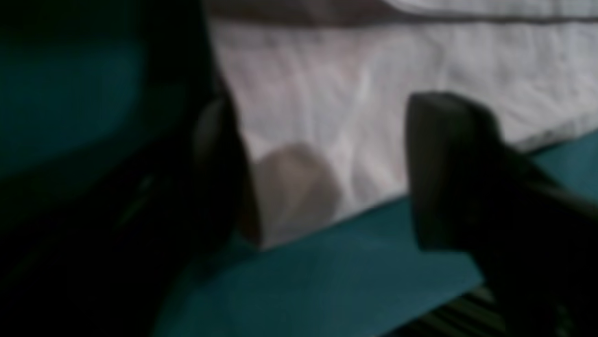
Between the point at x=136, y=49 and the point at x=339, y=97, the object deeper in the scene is the point at x=339, y=97.
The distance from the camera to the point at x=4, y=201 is 9.2 centimetres.
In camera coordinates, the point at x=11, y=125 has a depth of 9.0 centimetres.
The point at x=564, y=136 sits 19.7 centimetres from the camera.
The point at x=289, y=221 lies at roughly 11.9 centimetres from the camera.
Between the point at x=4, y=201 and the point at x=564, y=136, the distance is 24.4 centimetres.
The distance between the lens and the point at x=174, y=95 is 10.6 centimetres.
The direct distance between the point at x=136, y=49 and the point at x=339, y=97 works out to 6.4 centimetres.
